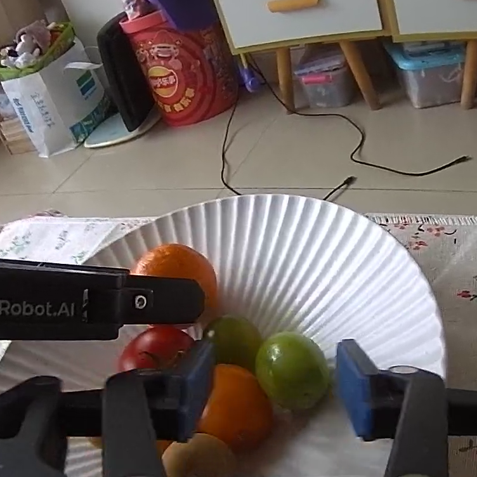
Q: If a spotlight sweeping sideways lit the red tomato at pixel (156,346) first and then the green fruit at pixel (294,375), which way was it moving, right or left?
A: Right.
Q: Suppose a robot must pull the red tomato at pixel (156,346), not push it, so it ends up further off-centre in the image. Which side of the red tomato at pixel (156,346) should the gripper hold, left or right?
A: Left.
